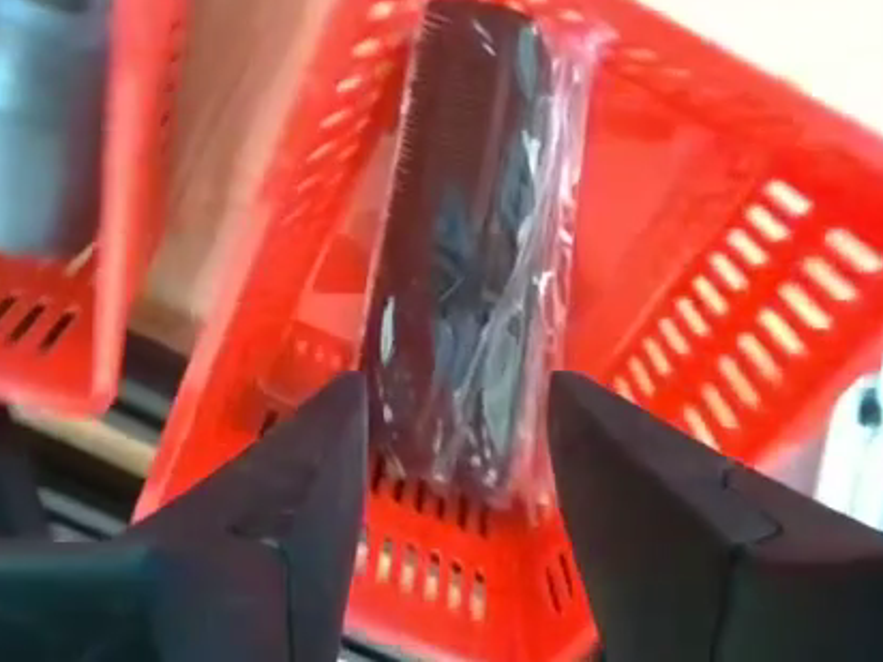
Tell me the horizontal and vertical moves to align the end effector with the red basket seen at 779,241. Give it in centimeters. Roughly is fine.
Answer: Right: 7 cm; up: 1 cm
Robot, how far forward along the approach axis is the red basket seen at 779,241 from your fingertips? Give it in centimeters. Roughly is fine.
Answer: 5 cm
